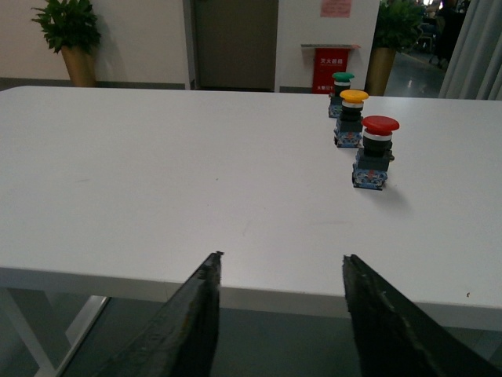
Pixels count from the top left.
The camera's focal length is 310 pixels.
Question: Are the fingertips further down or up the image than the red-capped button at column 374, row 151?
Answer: The fingertips are further down in the image.

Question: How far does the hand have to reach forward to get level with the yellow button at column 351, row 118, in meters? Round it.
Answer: Approximately 0.37 meters.

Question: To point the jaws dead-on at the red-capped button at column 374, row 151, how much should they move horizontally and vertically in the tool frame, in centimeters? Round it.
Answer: The sideways and vertical offset from the gripper's axis to the red-capped button at column 374, row 151 is 13 centimeters to the right and 6 centimeters down.

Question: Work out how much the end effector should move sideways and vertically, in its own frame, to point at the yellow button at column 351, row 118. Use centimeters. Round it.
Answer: To center the yellow button at column 351, row 118 on the tool axis, the gripper moves 14 centimeters to the right and 6 centimeters down.

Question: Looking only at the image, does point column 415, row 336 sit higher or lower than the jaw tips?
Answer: Point column 415, row 336 is lower in the image.

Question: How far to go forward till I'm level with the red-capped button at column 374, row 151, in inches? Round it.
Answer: Still 10 inches.

